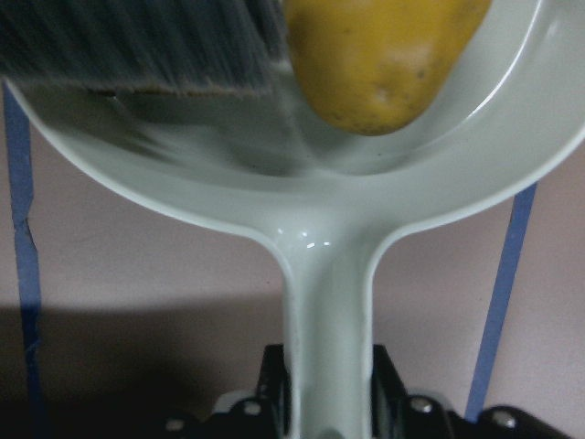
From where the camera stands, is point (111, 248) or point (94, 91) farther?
point (111, 248)

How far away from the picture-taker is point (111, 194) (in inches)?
7.81

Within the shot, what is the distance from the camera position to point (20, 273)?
0.204 m

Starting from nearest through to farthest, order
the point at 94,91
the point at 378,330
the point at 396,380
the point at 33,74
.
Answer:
the point at 33,74 < the point at 396,380 < the point at 94,91 < the point at 378,330

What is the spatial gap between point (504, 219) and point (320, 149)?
0.352 ft

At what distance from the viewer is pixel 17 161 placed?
0.191 metres

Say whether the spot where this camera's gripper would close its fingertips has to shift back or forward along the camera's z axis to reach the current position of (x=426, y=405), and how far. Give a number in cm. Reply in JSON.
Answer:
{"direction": "back", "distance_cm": 4.8}

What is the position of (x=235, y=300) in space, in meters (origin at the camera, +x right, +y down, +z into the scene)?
(-0.030, 0.041, 0.217)

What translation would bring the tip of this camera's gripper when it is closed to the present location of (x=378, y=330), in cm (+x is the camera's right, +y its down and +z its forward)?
(3.3, 0.2, 6.7)

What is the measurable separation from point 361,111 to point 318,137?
43 mm

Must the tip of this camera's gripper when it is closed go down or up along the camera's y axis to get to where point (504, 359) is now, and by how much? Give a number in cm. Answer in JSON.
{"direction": "down", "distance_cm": 2.1}

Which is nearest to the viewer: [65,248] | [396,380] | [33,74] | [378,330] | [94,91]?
[33,74]

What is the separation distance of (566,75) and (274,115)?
11.1 centimetres

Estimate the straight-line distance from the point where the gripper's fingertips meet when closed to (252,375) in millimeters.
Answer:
80

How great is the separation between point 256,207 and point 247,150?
3.1 centimetres

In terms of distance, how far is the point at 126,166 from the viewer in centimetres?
14.3

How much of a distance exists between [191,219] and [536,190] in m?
0.173

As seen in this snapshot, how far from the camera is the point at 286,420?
0.134 metres

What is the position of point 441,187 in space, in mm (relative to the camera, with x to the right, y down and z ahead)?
(55, -12, 158)

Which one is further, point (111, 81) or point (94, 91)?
point (94, 91)

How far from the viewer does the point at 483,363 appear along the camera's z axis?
9.31 inches

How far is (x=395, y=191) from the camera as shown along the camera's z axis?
163mm

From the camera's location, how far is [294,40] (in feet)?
0.437

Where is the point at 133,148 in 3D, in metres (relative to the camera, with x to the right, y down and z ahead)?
(-0.059, -0.026, 0.156)

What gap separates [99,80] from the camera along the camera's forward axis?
0.343 feet

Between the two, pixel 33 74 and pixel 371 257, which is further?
pixel 371 257

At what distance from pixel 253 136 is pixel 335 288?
0.072 meters
